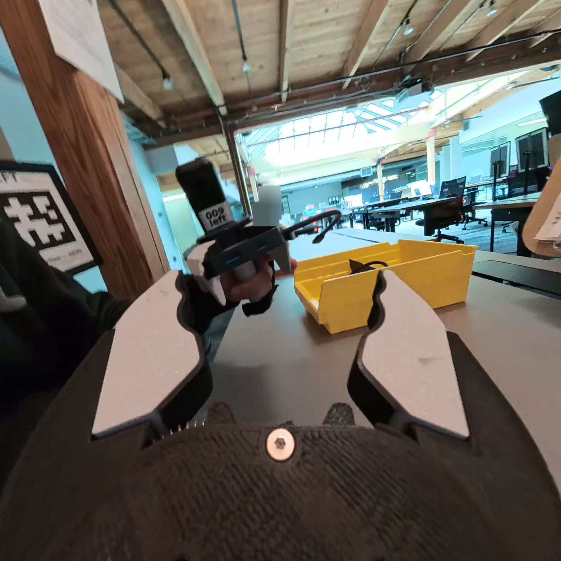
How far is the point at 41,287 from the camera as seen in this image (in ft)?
1.034

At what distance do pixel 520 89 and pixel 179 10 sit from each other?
678.1 centimetres

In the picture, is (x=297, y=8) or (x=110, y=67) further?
(x=297, y=8)

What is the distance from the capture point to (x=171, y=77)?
3757 millimetres

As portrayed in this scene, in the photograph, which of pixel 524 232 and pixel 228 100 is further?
pixel 228 100

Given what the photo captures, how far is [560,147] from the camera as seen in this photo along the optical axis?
1.414m

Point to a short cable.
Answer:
(318,217)

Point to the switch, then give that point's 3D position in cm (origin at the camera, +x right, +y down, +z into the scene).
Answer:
[242, 258], at (-2.8, -1.7, 17.7)

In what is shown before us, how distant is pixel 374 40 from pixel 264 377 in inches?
220.61

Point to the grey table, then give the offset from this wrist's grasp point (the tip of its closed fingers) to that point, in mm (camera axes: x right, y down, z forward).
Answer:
(288, 349), offset (13, 123, 249)

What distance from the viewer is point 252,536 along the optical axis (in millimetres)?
39

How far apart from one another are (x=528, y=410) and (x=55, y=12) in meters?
1.279

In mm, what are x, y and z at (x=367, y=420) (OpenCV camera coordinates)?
(88, 142, 237)

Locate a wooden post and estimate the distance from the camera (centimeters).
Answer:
(91, 152), 74.0 centimeters

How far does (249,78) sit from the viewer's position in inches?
165.33

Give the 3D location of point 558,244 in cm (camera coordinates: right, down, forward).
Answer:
(38.0, -4.8, 32.1)

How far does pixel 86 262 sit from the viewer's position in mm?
732

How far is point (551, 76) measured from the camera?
16.061ft

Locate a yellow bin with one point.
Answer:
[394,273]

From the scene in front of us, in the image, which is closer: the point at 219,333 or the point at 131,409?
the point at 131,409

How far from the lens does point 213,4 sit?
2.727 metres

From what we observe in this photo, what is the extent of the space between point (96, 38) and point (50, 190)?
1.923 ft
